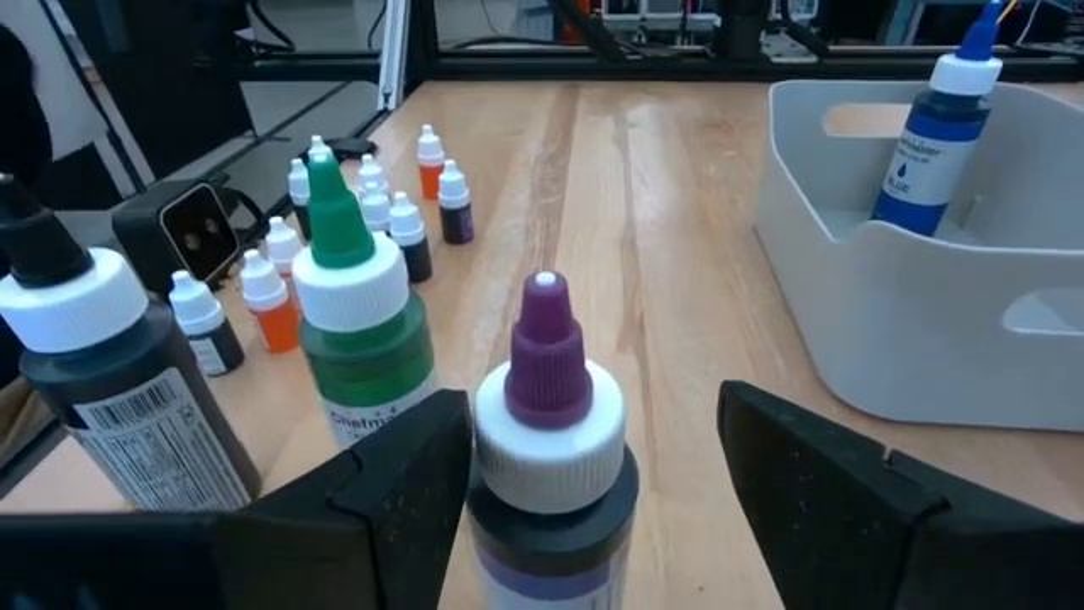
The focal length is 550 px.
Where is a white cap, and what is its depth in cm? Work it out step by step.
Location: (197, 307)
Edges: (178, 272), (207, 331)
Apparent span = sqrt((207 - 178)**2 + (331 - 272)**2) = 66 px
True span ~ 2.7 cm
Distance = focal length * true span / apparent span = 550 * 2.7 / 66 = 22.5 cm
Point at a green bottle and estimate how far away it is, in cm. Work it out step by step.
Location: (366, 344)
Edges: (302, 310), (406, 272)
Apparent span = sqrt((406 - 302)**2 + (310 - 272)**2) = 111 px
True span ~ 2.7 cm
Distance = focal length * true span / apparent span = 550 * 2.7 / 111 = 13.4 cm
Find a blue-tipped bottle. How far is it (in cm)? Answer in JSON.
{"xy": [951, 110], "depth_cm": 28.0}
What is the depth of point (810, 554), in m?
0.08
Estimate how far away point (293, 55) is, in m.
0.67
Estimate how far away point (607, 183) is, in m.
0.40
